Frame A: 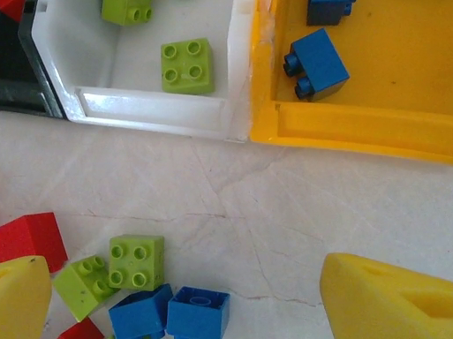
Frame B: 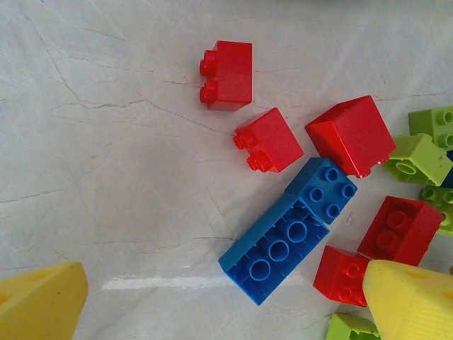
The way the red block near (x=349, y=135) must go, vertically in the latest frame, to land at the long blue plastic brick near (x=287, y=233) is down.
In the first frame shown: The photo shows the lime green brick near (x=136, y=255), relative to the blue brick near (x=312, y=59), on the left.
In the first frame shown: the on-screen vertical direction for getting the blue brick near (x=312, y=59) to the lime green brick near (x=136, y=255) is down
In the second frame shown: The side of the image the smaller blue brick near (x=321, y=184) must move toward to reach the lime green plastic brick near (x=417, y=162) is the right.
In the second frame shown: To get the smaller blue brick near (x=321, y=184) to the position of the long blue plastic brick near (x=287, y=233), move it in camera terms 2.4 cm left, 2.9 cm down and 0.9 cm back.
